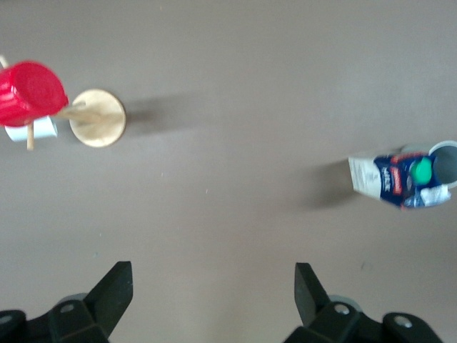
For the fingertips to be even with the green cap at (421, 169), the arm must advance 0.255 meters.
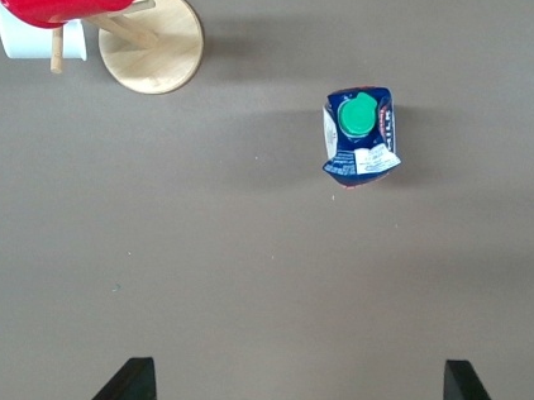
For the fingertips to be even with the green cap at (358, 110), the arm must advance 0.256 meters.
